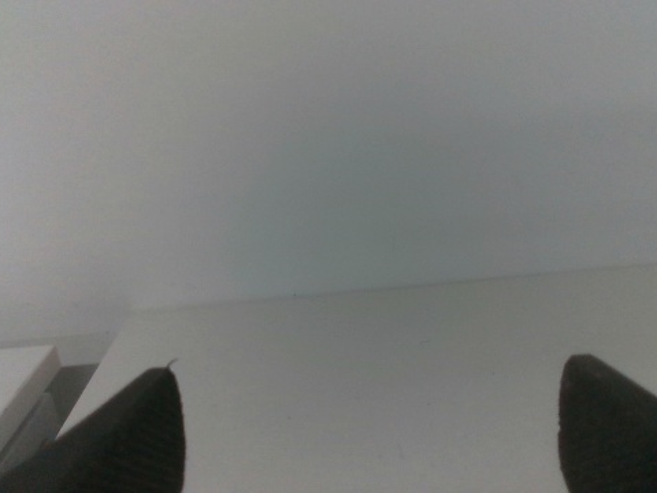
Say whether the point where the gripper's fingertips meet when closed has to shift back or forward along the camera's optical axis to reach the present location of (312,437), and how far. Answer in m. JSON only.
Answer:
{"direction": "forward", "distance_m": 0.324}

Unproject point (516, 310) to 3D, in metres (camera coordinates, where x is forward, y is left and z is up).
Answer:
(0.589, -0.181, -0.061)

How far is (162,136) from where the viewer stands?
0.602m

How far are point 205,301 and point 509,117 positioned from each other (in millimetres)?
366

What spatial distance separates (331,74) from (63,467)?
535 millimetres

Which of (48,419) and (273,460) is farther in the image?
(48,419)

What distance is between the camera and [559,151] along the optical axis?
0.611 meters

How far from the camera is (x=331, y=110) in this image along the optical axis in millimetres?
593

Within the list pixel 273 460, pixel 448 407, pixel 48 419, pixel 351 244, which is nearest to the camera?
pixel 273 460

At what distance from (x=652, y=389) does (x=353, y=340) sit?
24.8 cm

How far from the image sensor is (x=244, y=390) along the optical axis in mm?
509

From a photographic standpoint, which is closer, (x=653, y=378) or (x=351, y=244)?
(x=653, y=378)

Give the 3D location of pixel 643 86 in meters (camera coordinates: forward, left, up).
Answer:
(0.587, -0.304, 0.154)

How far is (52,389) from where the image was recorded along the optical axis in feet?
1.975

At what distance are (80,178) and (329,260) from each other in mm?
257

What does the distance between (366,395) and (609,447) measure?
399mm

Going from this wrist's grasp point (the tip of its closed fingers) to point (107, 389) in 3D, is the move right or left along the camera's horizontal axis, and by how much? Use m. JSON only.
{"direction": "left", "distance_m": 0.196}

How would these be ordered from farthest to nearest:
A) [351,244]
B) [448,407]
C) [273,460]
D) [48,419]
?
[351,244]
[48,419]
[448,407]
[273,460]

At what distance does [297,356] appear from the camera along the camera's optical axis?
1.814ft

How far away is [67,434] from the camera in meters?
0.094

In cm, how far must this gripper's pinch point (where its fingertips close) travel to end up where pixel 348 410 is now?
36.2

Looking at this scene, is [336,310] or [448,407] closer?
[448,407]

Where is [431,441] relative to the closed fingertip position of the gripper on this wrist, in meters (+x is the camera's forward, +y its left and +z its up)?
(0.304, -0.061, -0.105)

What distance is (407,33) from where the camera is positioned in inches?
22.39

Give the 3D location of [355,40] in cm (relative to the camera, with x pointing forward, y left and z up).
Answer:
(57.1, -2.5, 19.0)

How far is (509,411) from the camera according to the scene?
17.46 inches

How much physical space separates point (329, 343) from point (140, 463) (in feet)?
1.551
